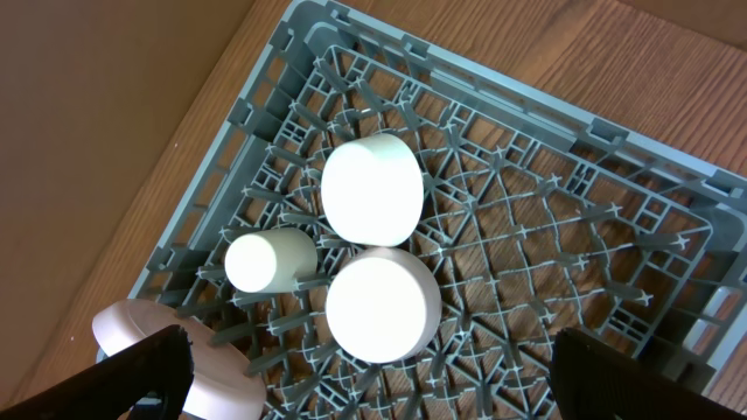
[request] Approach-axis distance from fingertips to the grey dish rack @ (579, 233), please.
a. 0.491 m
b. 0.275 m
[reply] b
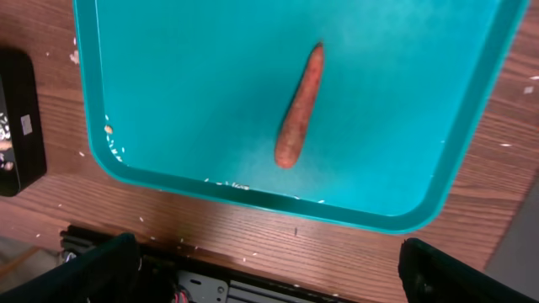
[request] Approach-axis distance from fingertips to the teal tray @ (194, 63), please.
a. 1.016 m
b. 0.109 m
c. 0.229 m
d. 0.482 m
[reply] c
